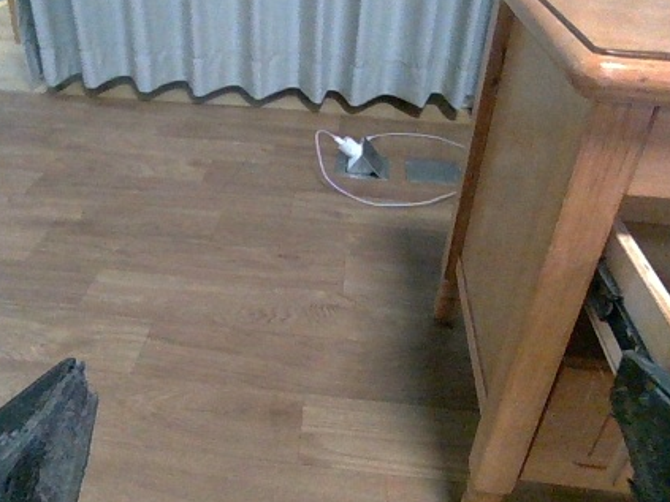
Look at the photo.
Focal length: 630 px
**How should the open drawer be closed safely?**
Push its front gently, keeping fingers clear.

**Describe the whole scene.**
A wooden desk with an open drawer stands on the right of a room with a brown plank floor. Toward the back, a white plug and a pale cable are connected at a floor outlet in front of a wavy light blue-grey curtain. Dark gripper fingers show at the lower left and right edges.

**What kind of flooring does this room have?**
The floor has a brown wood-look plank surface.

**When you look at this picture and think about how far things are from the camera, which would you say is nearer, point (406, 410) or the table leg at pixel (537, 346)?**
the table leg at pixel (537, 346)

